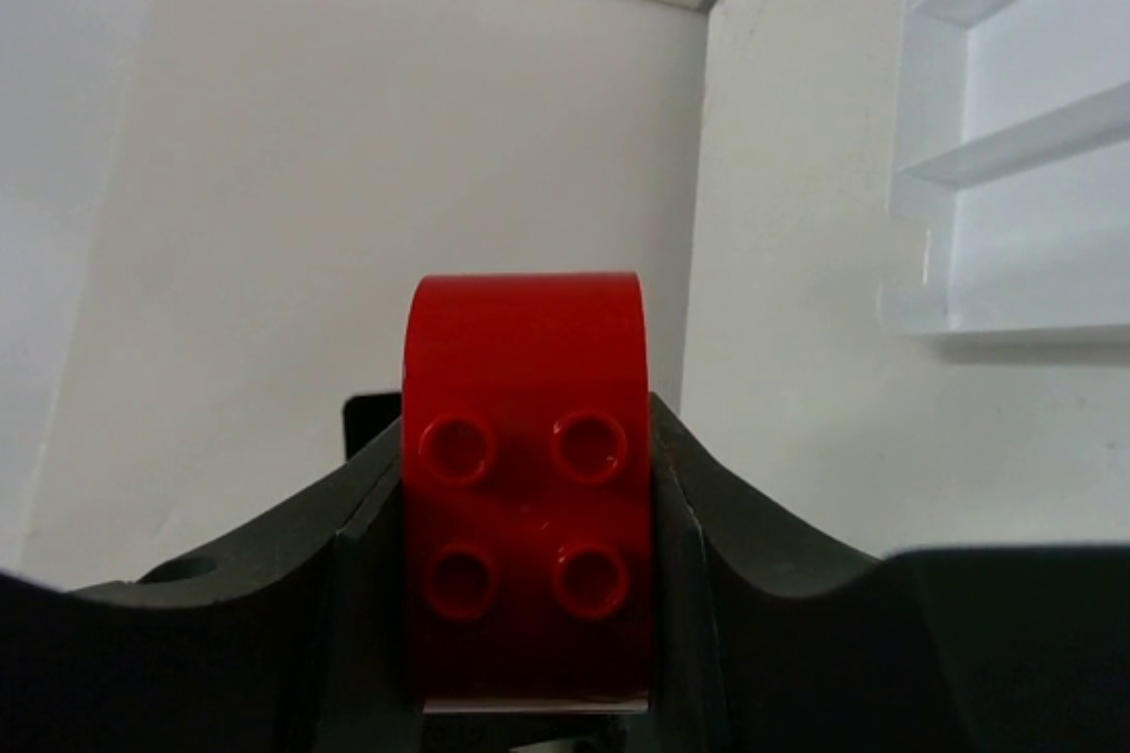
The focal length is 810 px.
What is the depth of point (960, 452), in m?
0.36
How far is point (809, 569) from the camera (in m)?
0.07
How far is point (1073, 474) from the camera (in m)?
0.30
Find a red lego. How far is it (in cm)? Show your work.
Pixel: (523, 368)
Opposite edges: (523, 275), (530, 704)
Size in pixels = √((530 − 523)² + (704 − 275)²) = 429 px
Actual size ≈ 5.7 cm
Depth = focal length × actual size ÷ size in pixels = 810 × 5.7 ÷ 429 = 10.8 cm
